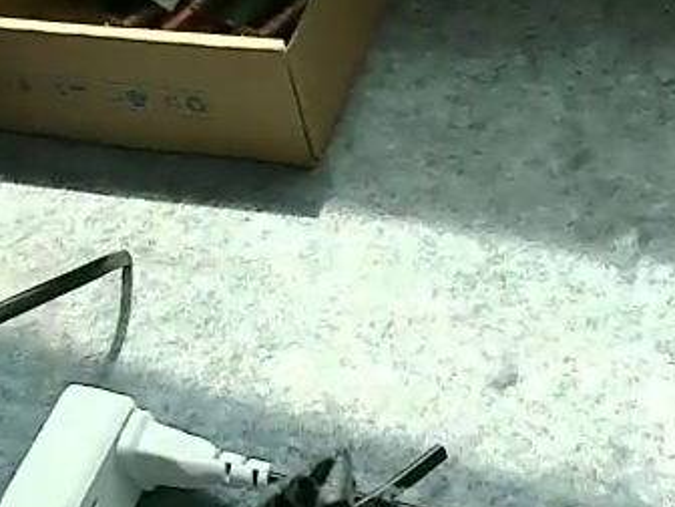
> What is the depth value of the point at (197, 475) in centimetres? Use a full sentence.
In this image, the depth of the point at (197, 475) is roughly 23cm.
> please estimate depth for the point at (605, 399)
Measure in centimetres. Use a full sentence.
From the viewpoint of this photo, the point at (605, 399) is 24cm away.
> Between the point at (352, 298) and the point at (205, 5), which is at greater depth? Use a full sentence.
In terms of distance to the camera, between the point at (352, 298) and the point at (205, 5) the larger belongs to the point at (205, 5).
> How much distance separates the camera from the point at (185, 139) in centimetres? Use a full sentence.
The point at (185, 139) is at a depth of 33cm.
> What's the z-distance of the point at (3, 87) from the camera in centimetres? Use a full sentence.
Looking through the camera, the point at (3, 87) is about 34cm away.
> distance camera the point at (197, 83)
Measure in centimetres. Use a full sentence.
The point at (197, 83) lies at roughly 30cm from the camera.
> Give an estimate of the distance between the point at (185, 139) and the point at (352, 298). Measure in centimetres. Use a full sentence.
The actual distance between the point at (185, 139) and the point at (352, 298) is close to 9cm.
